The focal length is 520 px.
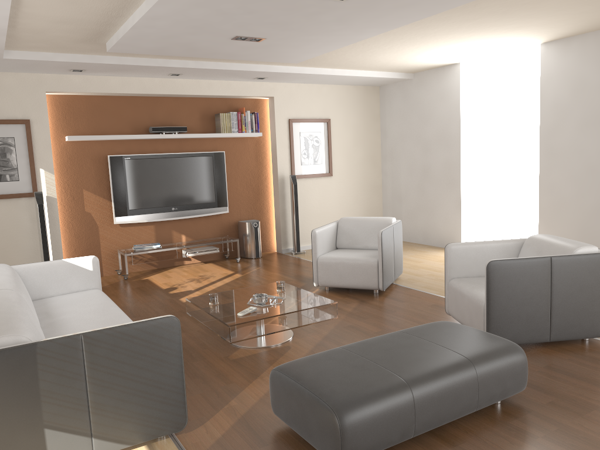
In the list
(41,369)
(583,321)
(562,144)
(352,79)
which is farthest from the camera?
(352,79)

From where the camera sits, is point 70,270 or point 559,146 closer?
point 70,270

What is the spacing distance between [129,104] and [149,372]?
501 centimetres

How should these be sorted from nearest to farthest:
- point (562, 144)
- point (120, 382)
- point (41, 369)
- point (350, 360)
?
point (41, 369), point (120, 382), point (350, 360), point (562, 144)

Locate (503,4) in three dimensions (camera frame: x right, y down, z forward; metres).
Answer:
(1.69, -1.83, 4.33)

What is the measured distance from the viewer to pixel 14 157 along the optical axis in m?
5.90

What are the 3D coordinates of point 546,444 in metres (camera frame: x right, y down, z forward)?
(1.18, 1.04, 2.47)

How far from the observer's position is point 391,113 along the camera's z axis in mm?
8335

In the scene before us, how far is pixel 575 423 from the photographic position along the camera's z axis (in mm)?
2644

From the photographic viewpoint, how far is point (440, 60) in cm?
683

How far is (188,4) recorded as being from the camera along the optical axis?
3656mm

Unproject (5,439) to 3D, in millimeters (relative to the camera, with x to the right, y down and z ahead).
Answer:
(-1269, 926, 2240)

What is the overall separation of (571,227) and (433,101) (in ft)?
8.80

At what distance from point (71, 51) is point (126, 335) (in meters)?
3.95

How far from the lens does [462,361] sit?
2668 millimetres

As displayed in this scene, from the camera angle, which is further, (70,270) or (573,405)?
(70,270)

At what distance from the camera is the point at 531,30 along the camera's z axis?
5331 mm

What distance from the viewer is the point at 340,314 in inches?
184

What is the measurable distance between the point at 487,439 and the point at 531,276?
4.60 ft

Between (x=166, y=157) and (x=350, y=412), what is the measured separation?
5.39 metres

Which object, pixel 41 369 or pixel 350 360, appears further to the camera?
pixel 350 360

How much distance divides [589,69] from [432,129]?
2.36m

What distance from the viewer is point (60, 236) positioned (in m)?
6.23
